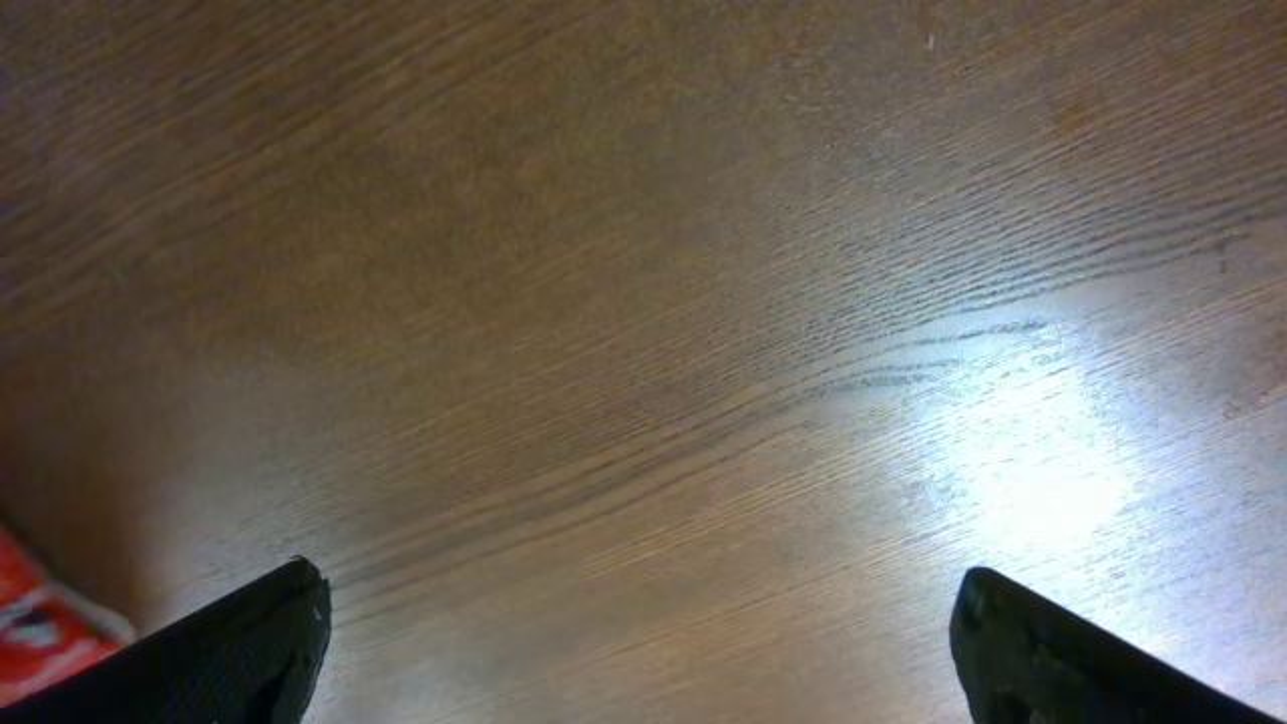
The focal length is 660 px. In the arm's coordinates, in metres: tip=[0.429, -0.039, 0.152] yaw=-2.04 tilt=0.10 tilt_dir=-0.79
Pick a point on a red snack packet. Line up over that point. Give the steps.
Red snack packet: pixel (61, 632)
Where the gripper would land: (626, 315)
Error right in the image ≈ -0.238 m
Error up in the image ≈ -0.135 m
Image right, in the arm's axes = (cos(yaw), sin(yaw)) = (cos(-2.04), sin(-2.04)) = (-0.452, -0.892)
Image up, in the arm's axes = (-sin(yaw), cos(yaw)) = (0.892, -0.452)
Move = error right * image right + error up * image up = -0.238 * (-0.452, -0.892) + (-0.135) * (0.892, -0.452) = (-0.013, 0.273) m
Target = tip + move = (0.429, -0.039) + (-0.013, 0.273) = (0.416, 0.234) m
Length of the move = sqrt((-0.013)^2 + 0.273^2) = 0.273 m
Already lined up (within 0.02 m)? 0.273 >= 0.02, so no
